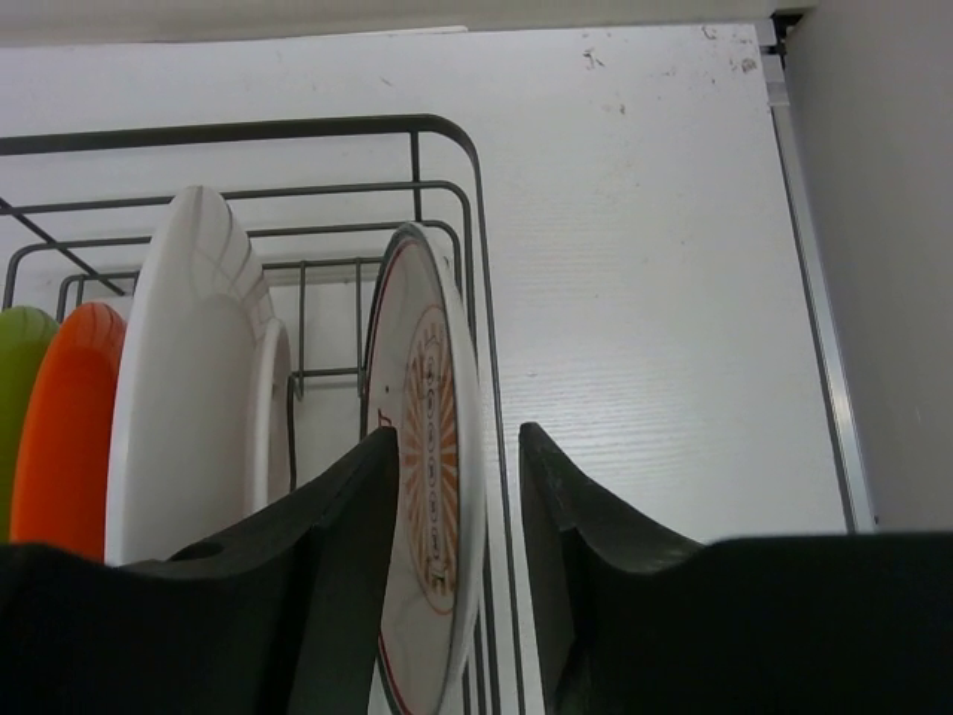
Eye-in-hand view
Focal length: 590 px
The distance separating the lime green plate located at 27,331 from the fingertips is 0.178 m.
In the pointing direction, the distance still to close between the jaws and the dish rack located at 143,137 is 0.139 m.
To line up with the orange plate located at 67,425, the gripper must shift left.
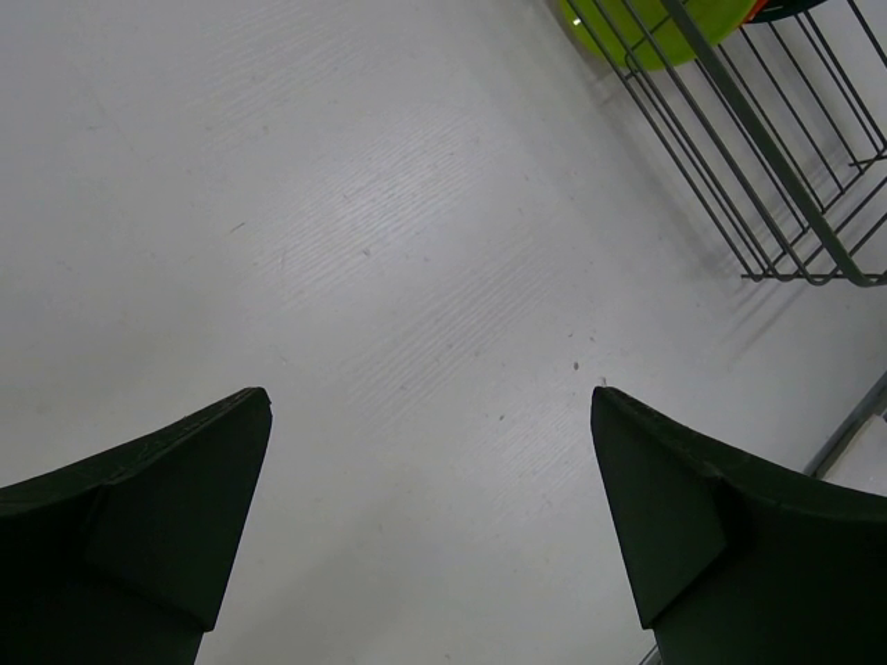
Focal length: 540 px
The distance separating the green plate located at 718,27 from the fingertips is 0.354 m.
